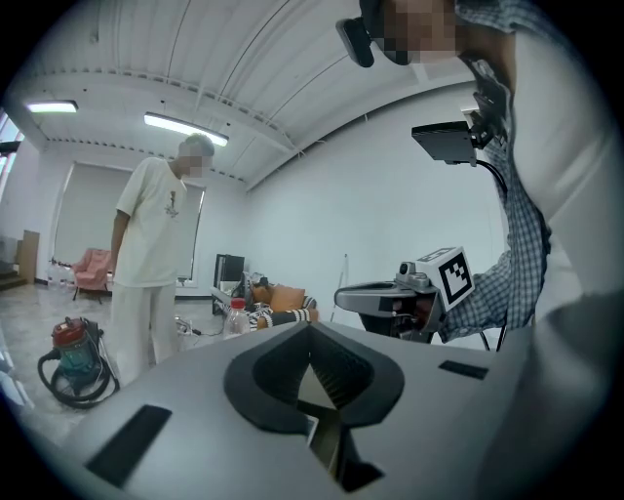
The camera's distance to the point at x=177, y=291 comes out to 2.50 metres.
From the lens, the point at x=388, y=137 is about 1.23 metres away.
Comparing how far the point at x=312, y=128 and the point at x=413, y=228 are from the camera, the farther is the point at x=312, y=128.
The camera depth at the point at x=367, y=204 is 1.36 metres.
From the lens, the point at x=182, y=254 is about 2.66 metres away.
